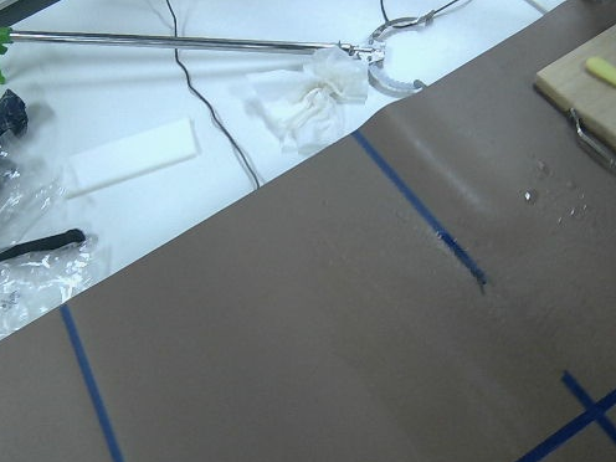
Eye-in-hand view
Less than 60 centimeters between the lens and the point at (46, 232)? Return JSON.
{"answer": false}

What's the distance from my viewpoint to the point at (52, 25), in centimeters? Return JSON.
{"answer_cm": 107.1}

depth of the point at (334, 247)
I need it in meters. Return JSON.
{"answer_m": 0.643}

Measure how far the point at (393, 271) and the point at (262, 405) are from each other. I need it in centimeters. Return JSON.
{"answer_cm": 19.3}

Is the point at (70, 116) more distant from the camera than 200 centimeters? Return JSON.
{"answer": false}

